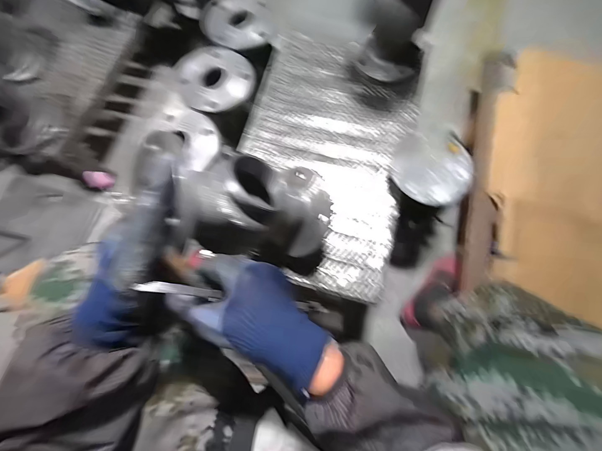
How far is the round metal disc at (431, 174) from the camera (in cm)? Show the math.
Edge pixels: (389, 170), (473, 170)
Real size ≈ 18.2 cm
Size in pixels = 473 - 389 = 84 px
Focal length ≈ 260 px
Depth = focal length · real size / size in pixels = 260 · 18.2 / 84 = 56.3 cm
